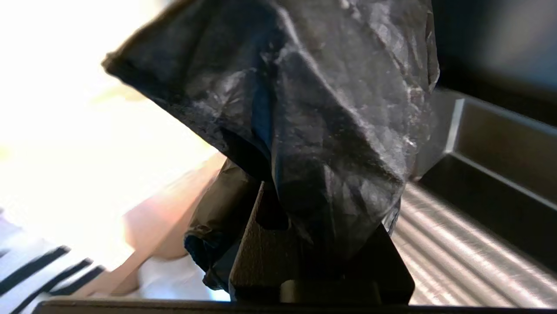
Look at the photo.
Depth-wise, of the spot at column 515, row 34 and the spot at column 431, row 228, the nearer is the spot at column 515, row 34.
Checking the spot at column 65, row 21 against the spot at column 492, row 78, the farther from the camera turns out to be the spot at column 492, row 78.
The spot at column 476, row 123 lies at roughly 60.9 cm from the camera.
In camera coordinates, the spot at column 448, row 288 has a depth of 53.6 cm.
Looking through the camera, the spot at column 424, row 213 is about 62.9 cm away.
